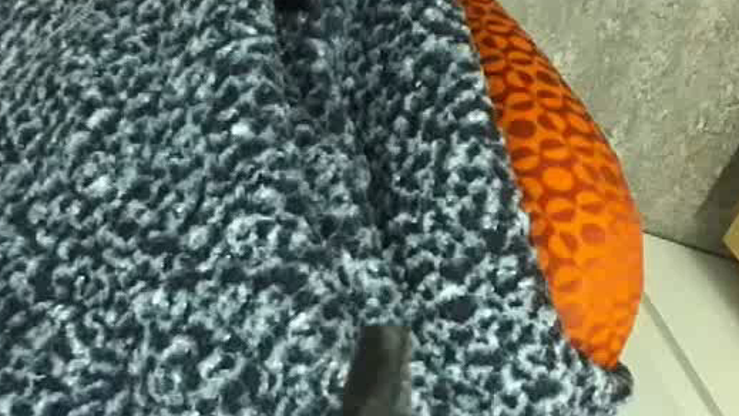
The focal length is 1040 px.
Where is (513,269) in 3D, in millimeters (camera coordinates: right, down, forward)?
(58, 25, 417)

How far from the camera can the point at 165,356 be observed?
0.416m

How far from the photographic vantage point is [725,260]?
4.977ft

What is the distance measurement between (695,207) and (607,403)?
45.49 inches

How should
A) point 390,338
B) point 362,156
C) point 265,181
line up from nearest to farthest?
point 390,338 < point 265,181 < point 362,156

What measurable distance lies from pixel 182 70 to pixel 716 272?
3.880 ft

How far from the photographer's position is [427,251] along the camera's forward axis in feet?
1.410

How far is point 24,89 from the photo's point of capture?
49.6cm

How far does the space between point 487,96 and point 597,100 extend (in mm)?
1001

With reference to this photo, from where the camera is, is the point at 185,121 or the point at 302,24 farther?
the point at 302,24

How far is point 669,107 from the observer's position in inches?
56.77

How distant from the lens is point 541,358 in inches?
16.15

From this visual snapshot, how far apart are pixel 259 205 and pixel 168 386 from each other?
0.260ft

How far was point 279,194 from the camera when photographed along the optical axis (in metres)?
0.408

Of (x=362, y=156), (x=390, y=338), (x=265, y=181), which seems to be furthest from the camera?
(x=362, y=156)

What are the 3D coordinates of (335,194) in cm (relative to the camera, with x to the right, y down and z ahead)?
(-1.3, -0.5, 42.7)

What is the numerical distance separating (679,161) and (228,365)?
1.203 m

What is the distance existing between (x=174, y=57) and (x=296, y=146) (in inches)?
2.86

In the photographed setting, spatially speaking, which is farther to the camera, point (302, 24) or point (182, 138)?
point (302, 24)

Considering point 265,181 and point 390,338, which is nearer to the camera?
point 390,338

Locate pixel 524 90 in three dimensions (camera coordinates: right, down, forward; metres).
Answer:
(0.073, -0.055, 0.483)

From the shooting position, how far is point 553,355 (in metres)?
0.412

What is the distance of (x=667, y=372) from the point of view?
119.5 centimetres
